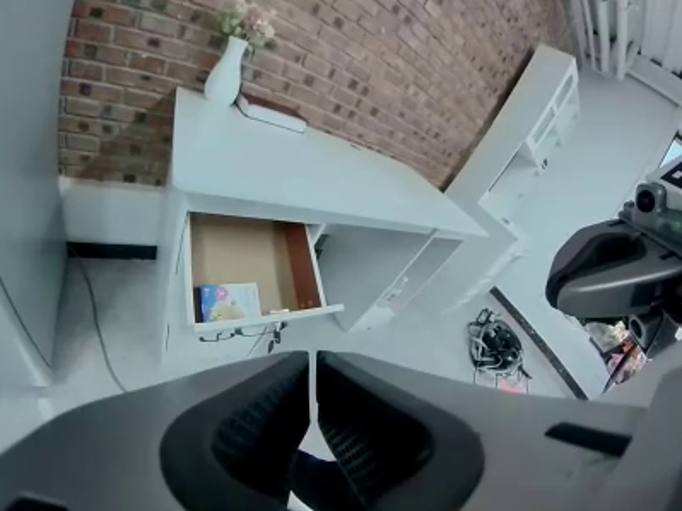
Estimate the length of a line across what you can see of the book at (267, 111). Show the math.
Real size ≈ 25.2 cm
Edge pixels: (236, 101), (306, 125)
Apparent size = √((306 - 236)² + (125 - 101)²) = 74 px
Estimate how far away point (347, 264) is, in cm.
135.4
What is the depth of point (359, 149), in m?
1.210
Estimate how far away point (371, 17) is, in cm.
86.3
